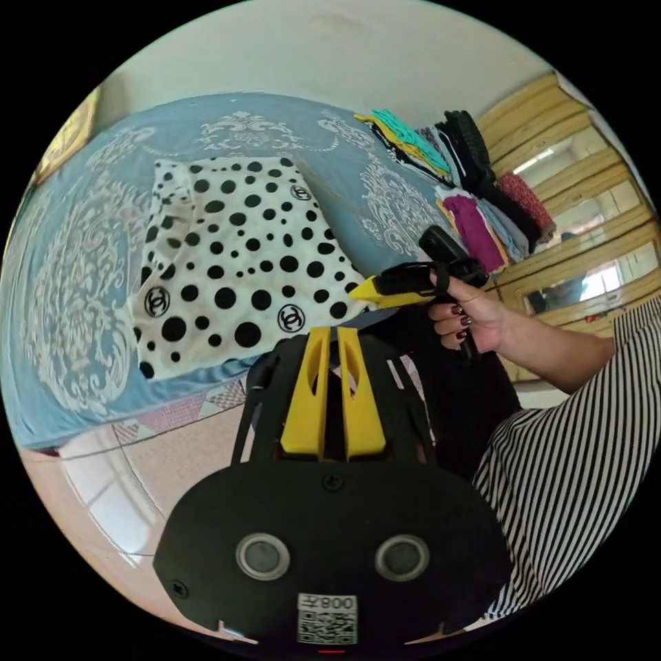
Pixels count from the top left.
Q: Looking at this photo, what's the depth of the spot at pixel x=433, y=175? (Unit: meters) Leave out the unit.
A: 0.790
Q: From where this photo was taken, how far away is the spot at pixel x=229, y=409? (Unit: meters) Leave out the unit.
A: 0.861
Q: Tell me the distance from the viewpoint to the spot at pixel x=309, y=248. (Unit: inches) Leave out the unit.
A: 13.4
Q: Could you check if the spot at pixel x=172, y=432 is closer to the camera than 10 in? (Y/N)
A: N
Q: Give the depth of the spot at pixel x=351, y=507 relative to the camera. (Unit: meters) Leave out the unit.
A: 0.042
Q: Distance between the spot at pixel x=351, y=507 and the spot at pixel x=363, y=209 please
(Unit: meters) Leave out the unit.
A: 0.602
